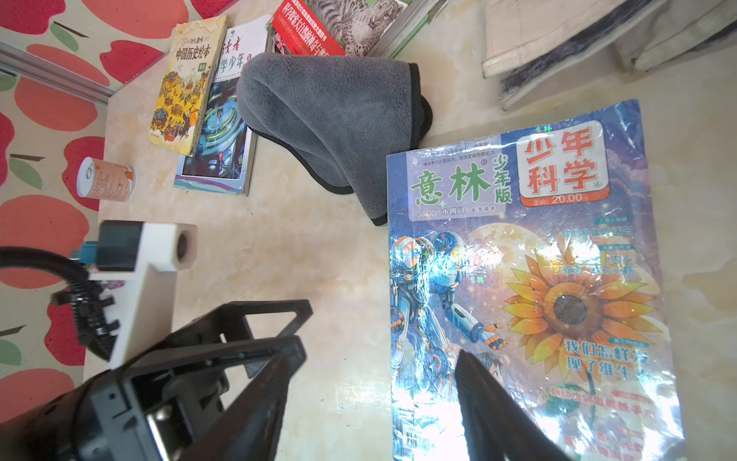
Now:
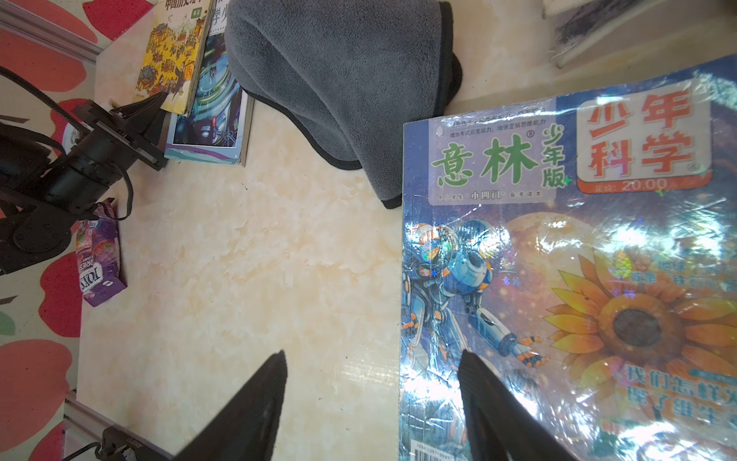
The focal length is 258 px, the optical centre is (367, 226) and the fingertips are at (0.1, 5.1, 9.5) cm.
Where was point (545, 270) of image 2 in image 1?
[501, 269]
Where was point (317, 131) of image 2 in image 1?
[315, 163]
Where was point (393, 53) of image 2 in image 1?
[375, 103]
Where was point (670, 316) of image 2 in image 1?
[592, 298]
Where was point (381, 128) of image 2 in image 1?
[369, 159]
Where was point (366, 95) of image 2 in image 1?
[355, 133]
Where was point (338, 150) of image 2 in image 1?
[333, 178]
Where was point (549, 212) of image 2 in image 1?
[501, 222]
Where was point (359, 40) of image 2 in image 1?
[347, 94]
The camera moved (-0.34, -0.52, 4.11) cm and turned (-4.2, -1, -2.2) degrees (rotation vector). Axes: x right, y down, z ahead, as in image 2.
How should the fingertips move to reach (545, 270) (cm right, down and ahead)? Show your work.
Same point in image 1: (501, 269)
Lens distortion: small
Without the rotation = (501, 269) rotated by (4.2, 1, 2.2) degrees = (504, 255)
Parallax in x = 504 - 545 = -41 px
Pixels from centre = 504 - 367 = 137 px
Depth = (focal length · move right - pixels from centre · move ahead) / parallax = (258 · (-0.34) - 137 · 4.11) / (-41) = (-87.72 - 563.07) / (-41) = -650.79 / (-41) = 15.9 cm
Right of the camera ≈ 11.0 cm
Down from the camera ≈ 2.5 cm
Offset = (right, down, depth) - fingertips = (11.0, 2.5, 15.9) - (0.1, 5.1, 9.5) = (10.9, -2.6, 6.4) cm
Would the fingertips close on that exact spot? no
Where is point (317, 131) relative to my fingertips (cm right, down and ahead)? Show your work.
Same point in image 1: (315, 163)
Lens distortion: small, but non-square pixels can throw off triangulation
Estimated depth ≈ 26.6 cm
Right of the camera ≈ -5.1 cm
Down from the camera ≈ -9.1 cm
Offset = (right, down, depth) - fingertips = (-5.1, -9.1, 26.6) - (0.1, 5.1, 9.5) = (-5.2, -14.2, 17.1) cm
Would the fingertips close on that exact spot? no
